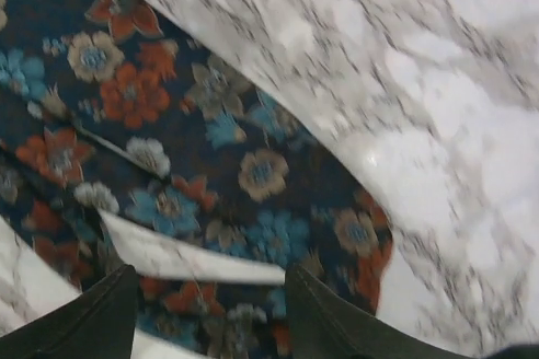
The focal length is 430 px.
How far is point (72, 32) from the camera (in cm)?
20.3
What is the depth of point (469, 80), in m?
0.214
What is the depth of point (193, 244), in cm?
24.3
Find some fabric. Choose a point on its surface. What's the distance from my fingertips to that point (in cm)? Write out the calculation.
Where the fingertips would meet: pixel (210, 273), depth ≈ 14.9 cm
Fabric: pixel (77, 105), depth ≈ 21.3 cm
Ahead = object depth − fingertip depth = 21.3 − 14.9 = 6.4 cm
Right of the fingertips ≈ -6.9 cm
Down from the fingertips ≈ -7.5 cm
Distance = √(ahead² + right² + down²) = √(6.4² + (-6.9)² + (-7.5)²) = 12.0 cm
